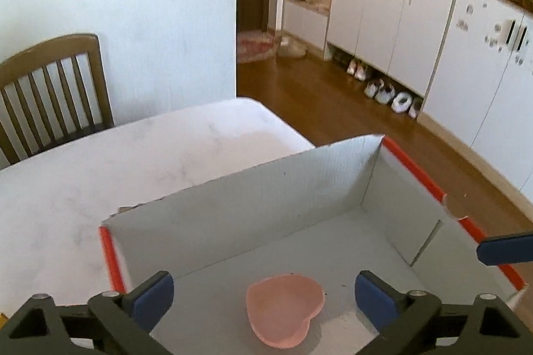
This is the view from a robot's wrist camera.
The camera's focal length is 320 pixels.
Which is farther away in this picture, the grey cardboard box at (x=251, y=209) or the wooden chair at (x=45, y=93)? the wooden chair
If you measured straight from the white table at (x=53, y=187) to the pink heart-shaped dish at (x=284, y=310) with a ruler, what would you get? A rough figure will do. approximately 35 centimetres
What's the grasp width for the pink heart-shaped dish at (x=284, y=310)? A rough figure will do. approximately 7 centimetres
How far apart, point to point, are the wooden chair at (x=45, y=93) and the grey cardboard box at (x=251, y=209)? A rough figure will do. approximately 101 centimetres
